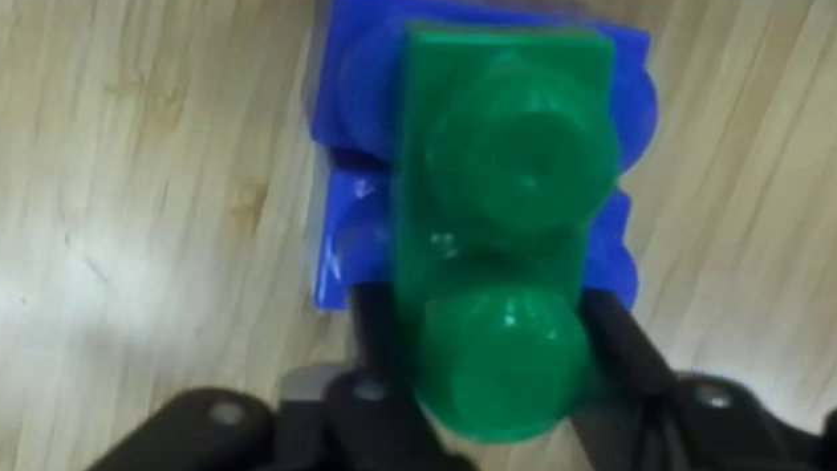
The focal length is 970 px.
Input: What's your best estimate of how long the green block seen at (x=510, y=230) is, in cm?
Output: 6.3
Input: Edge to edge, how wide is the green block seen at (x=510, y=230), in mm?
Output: 30
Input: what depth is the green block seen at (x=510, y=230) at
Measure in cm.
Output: 14.4
